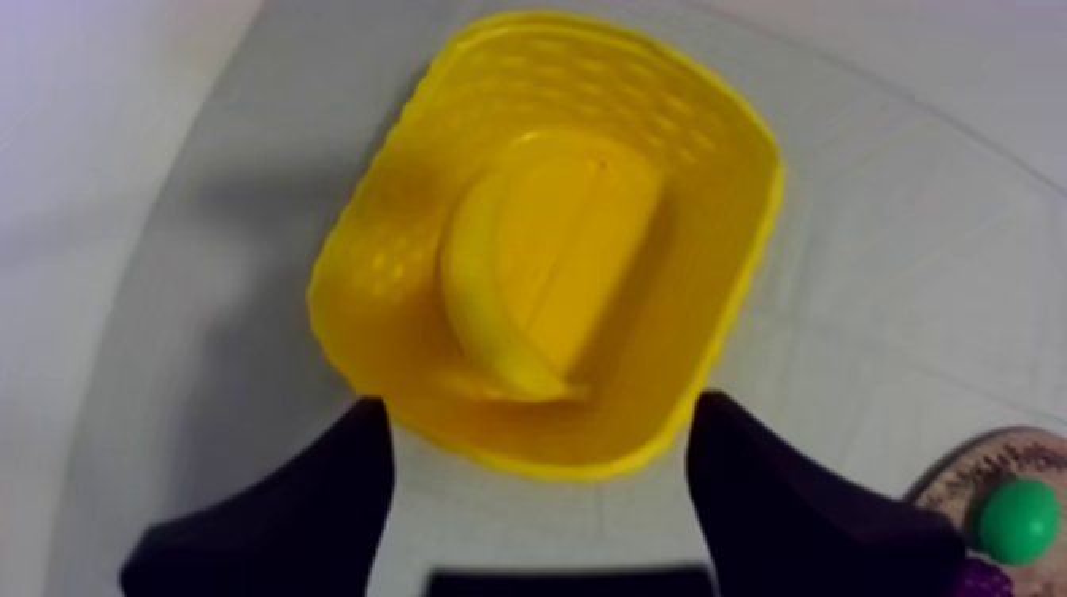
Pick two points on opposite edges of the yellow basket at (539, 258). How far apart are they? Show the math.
Real span ≈ 18.7 cm
Edge pixels: (373, 162), (728, 327)
Span in the image = √((728 − 373)² + (327 − 162)²) = 391 px
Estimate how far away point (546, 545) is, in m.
0.367
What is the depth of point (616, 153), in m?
0.395
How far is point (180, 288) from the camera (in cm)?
38.9
